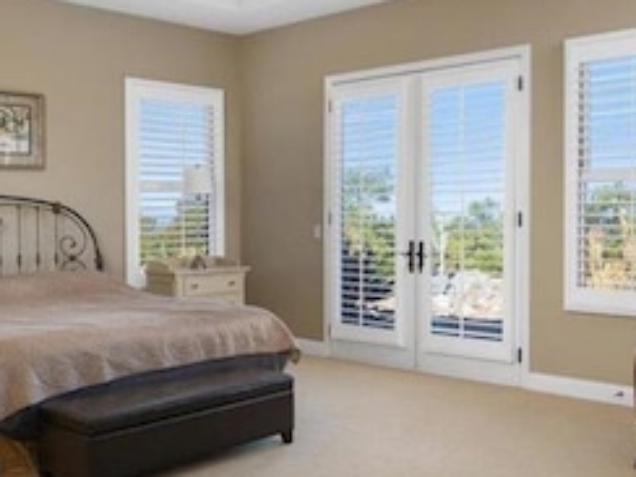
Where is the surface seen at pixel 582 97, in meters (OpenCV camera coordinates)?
(1.84, -0.98, 5.64)

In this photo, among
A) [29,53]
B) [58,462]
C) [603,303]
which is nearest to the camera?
[58,462]

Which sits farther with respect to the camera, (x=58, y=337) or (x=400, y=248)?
(x=400, y=248)

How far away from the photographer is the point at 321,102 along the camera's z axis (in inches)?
291

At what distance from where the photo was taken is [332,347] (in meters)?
7.37

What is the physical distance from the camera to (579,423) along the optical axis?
5.04 metres

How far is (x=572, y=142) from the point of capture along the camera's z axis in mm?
5682

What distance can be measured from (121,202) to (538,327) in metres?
3.60

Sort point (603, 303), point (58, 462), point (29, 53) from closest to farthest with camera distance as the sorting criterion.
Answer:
point (58, 462)
point (603, 303)
point (29, 53)

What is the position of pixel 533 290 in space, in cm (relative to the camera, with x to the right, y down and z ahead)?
(157, 38, 593)

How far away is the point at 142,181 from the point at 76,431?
3.75 meters

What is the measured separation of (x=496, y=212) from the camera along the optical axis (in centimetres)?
614

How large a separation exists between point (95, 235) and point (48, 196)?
20.1 inches

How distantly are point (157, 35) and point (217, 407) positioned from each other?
167 inches

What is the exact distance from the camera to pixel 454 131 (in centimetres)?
640

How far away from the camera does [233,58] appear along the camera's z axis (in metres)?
8.07

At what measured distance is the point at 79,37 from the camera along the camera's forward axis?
683 cm

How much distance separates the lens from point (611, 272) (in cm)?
552

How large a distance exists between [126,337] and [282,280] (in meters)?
3.58

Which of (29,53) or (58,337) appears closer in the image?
(58,337)

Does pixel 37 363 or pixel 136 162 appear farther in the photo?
pixel 136 162

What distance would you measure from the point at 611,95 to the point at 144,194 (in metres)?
3.95

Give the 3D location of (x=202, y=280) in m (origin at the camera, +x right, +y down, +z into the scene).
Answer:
(-0.97, 0.35, 6.98)
